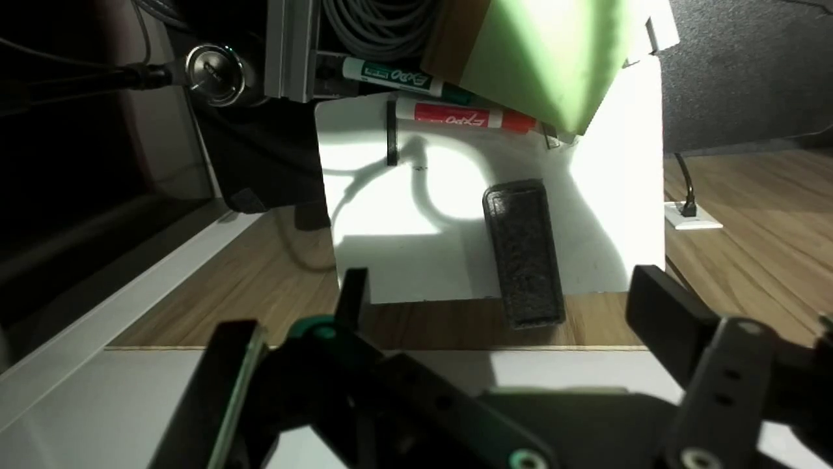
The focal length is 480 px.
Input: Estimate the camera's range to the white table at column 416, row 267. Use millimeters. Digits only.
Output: 465
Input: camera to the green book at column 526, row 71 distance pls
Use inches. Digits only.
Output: 15
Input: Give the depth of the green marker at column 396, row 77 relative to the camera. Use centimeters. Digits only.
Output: 41
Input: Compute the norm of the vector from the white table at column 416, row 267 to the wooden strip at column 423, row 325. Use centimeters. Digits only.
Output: 29
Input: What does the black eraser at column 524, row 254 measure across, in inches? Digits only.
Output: 2
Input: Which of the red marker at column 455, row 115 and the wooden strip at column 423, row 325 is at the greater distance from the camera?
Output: wooden strip
